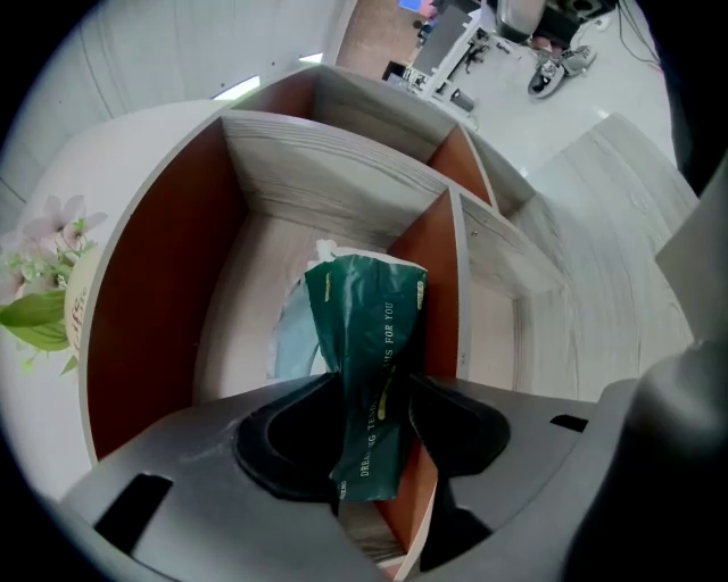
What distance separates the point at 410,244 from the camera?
18.0 centimeters
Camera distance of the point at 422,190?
14.1 centimeters
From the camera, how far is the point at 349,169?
13.0 centimeters
